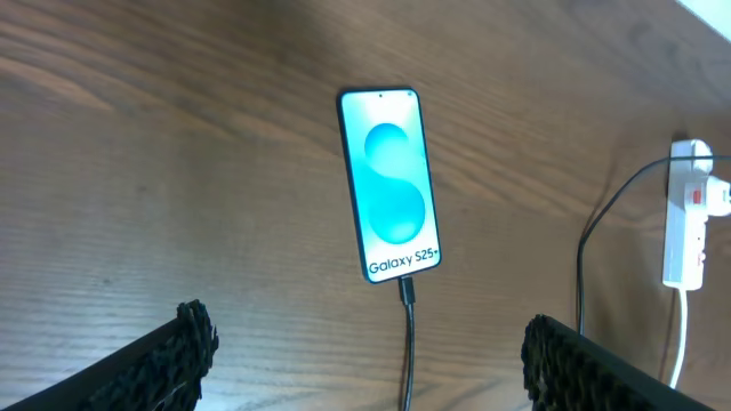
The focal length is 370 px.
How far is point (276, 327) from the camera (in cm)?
27.8
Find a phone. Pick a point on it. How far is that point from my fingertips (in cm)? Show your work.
Where the fingertips would meet: at (365, 337), depth ≈ 9.5 cm
Phone: at (379, 112), depth ≈ 30.7 cm
Ahead = object depth - fingertip depth = 30.7 - 9.5 = 21.2 cm
Right of the fingertips ≈ 1.0 cm
Down from the fingertips ≈ -11.1 cm
Straight-line distance = √(ahead² + right² + down²) = √(21.2² + 1.0² + (-11.1)²) = 24.0 cm
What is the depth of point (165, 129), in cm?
24.5
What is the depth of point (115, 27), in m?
0.233
